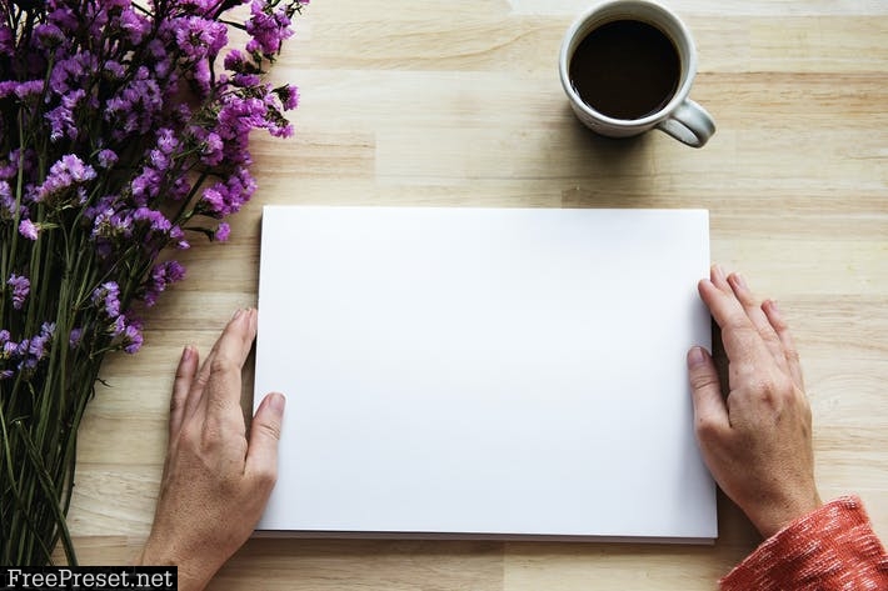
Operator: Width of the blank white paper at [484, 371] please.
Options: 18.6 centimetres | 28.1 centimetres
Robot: 28.1 centimetres
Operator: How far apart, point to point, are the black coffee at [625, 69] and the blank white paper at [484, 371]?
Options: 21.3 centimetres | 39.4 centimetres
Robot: 21.3 centimetres
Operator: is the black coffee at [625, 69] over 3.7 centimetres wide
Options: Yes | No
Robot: Yes
